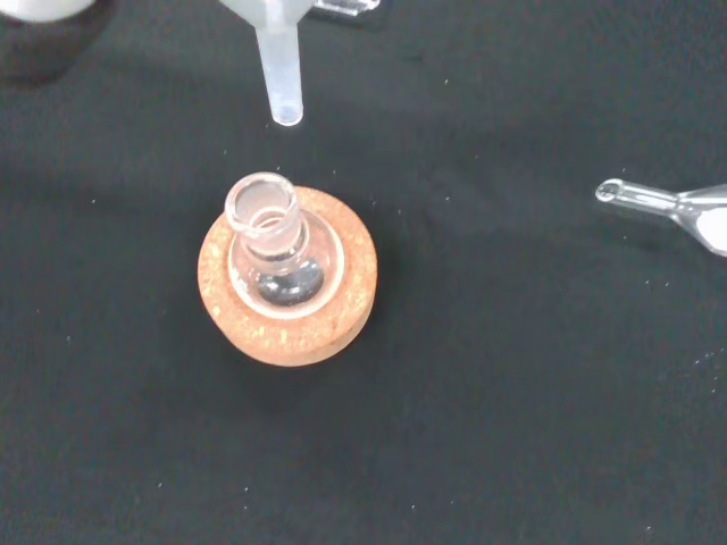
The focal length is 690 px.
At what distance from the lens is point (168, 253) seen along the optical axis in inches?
13.13

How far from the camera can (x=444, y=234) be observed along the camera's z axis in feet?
1.120

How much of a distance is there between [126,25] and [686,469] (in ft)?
1.159

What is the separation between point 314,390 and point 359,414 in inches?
0.92

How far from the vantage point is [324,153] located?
353 mm

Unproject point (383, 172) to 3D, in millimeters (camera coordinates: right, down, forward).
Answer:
(8, -52, 351)

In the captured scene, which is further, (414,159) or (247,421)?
(414,159)

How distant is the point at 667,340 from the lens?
0.328 metres

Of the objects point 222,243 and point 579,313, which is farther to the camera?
point 579,313

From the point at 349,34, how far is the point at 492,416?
0.215 meters

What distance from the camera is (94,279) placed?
32.8cm

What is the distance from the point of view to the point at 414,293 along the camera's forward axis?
33.1cm

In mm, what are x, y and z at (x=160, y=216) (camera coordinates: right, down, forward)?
(-100, -28, 340)

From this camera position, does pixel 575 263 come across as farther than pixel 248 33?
No

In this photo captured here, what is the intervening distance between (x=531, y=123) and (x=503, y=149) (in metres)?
0.022

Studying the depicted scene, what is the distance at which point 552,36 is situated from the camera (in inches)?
14.99

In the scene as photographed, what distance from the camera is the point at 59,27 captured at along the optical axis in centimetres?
37.2

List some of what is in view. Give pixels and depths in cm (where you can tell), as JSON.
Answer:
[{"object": "flask", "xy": [273, 244], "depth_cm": 25.8}, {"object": "funnel stem", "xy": [282, 75]}, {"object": "cork ring", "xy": [291, 342]}]
